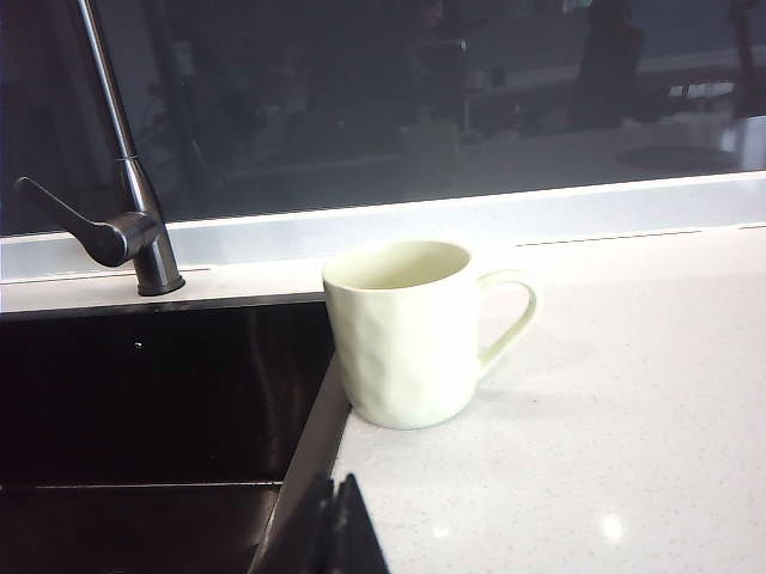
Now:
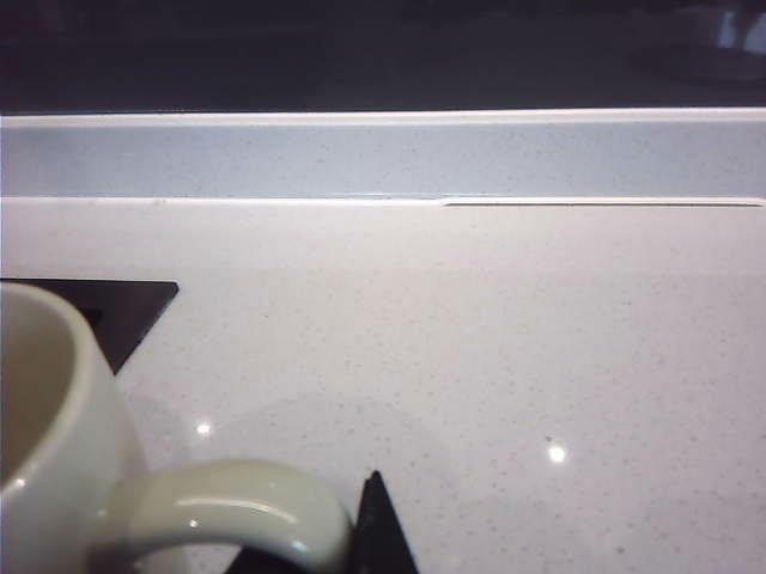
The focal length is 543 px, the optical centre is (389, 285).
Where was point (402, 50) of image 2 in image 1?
[475, 165]
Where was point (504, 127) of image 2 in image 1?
[536, 201]
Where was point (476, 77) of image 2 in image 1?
[517, 176]
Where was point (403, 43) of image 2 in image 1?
[475, 162]
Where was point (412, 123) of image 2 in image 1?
[484, 203]
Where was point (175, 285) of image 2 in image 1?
hidden
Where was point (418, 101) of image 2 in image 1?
[484, 191]
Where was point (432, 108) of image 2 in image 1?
[493, 195]
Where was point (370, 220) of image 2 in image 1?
hidden
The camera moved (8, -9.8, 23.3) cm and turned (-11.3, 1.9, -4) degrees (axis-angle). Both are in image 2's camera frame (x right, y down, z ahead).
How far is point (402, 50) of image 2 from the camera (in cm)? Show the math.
In image 1: (475, 165)
Lens distortion: small
With the camera's turn undone = (475, 165) rotated by (11.3, -1.9, 4) degrees = (474, 53)
Shift in x = 474 - 402 = 72 px
Pixels from centre = 474 - 389 = 85 px
Depth = (focal length * move right - pixels from centre * move ahead) / shift = (543 * 8 - 85 * 23.3) / 72 = (4344 - 1980.5) / 72 = 2363.5 / 72 = 32.8 cm
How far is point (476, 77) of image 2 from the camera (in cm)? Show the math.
In image 1: (517, 176)
Lens distortion: small
With the camera's turn undone = (517, 176) rotated by (11.3, -1.9, 4) degrees = (517, 69)
Shift in x = 517 - 476 = 41 px
Pixels from centre = 517 - 389 = 128 px
Depth = (focal length * move right - pixels from centre * move ahead) / shift = (543 * 8 - 128 * 23.3) / 41 = (4344 - 2982.4) / 41 = 1361.6 / 41 = 33.2 cm
